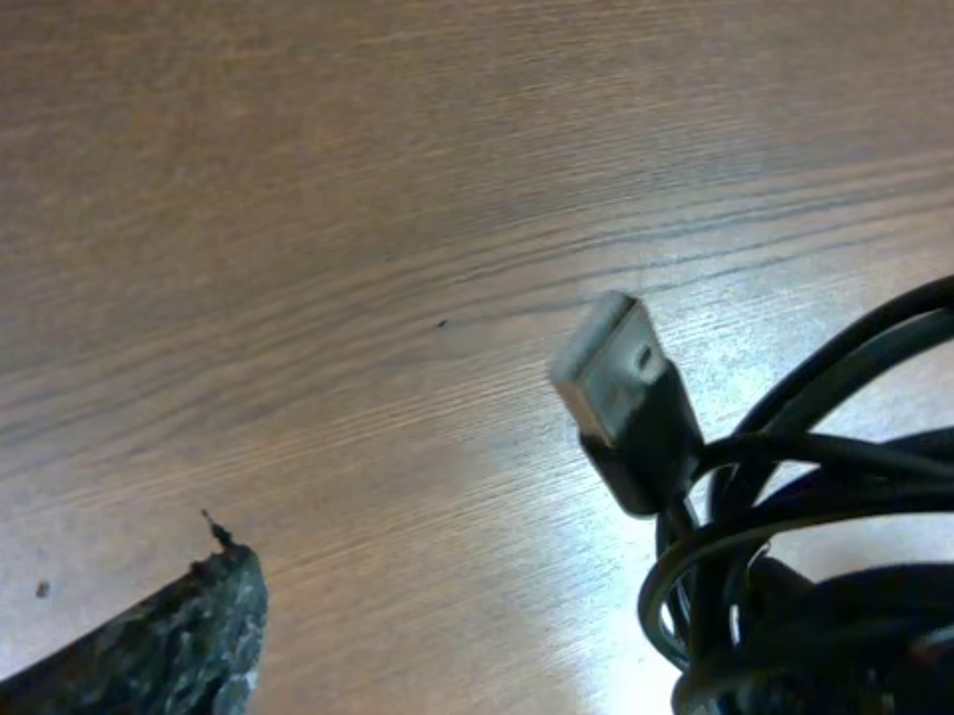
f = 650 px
TCP delta to the plug at pixel (613, 374) = 1.2cm to the right / 4.0cm up / 0.9cm back.
